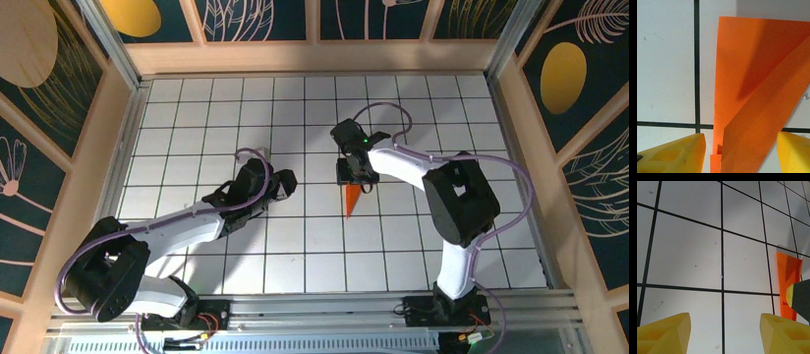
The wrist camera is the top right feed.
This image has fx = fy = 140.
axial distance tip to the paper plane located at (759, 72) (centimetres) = 3.0
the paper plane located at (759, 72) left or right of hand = right
